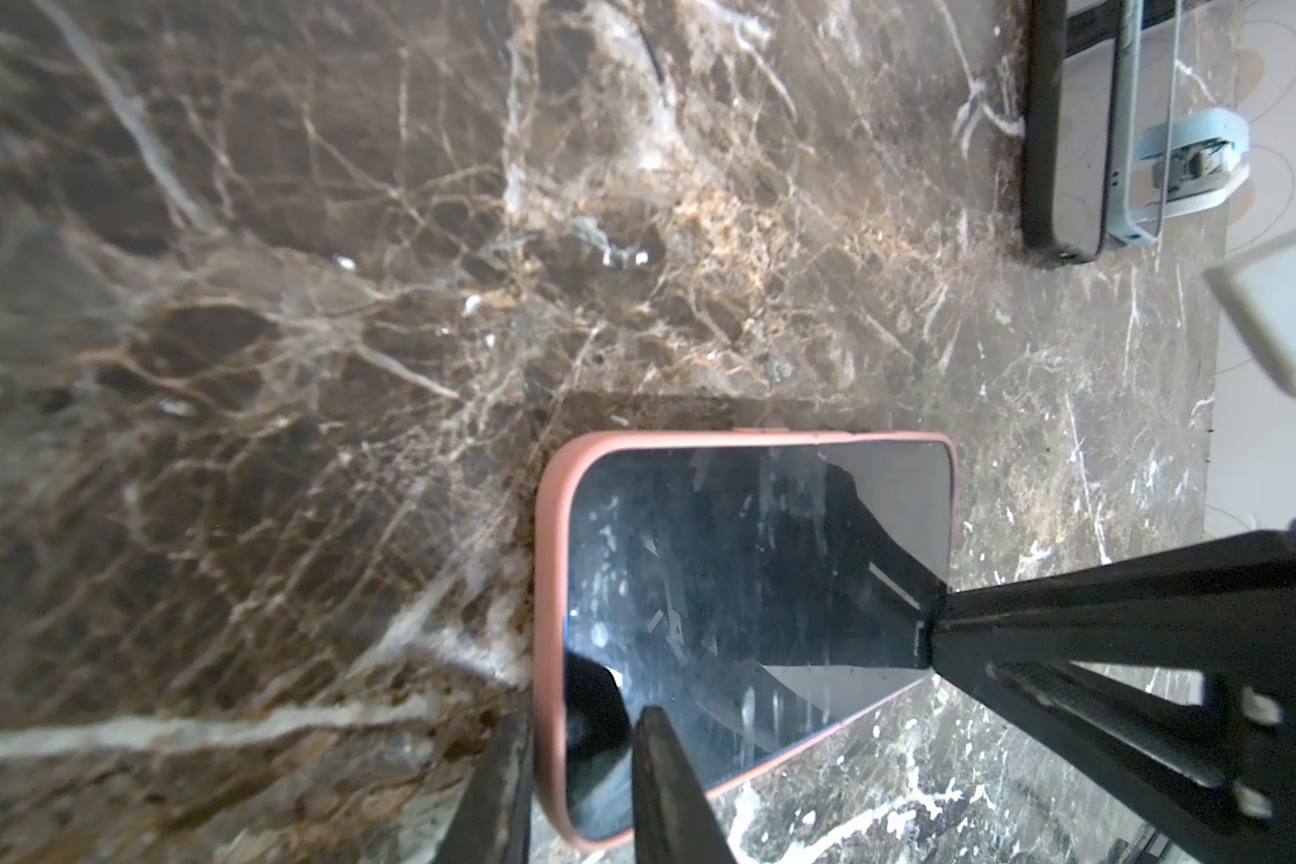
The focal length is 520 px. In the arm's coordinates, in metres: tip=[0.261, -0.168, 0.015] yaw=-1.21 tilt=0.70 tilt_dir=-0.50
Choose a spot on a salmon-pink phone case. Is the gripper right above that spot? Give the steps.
Salmon-pink phone case: pixel (546, 583)
Where the gripper would land: (576, 745)
Error right in the image ~ -0.005 m
Error up in the image ~ 0.029 m
Image right, in the arm's axes = (cos(yaw), sin(yaw)) = (cos(-1.21), sin(-1.21)) = (0.353, -0.936)
Image up, in the arm's axes = (-sin(yaw), cos(yaw)) = (0.936, 0.353)
Move = error right * image right + error up * image up = -0.005 * (0.353, -0.936) + 0.029 * (0.936, 0.353) = (0.025, 0.015) m
New position = tip + move = (0.261, -0.168) + (0.025, 0.015) = (0.286, -0.153) m
Length of the move = sqrt(0.025**2 + 0.015**2) = 0.029 m
Lined up (within 0.02 m)? 0.029 >= 0.02, so no
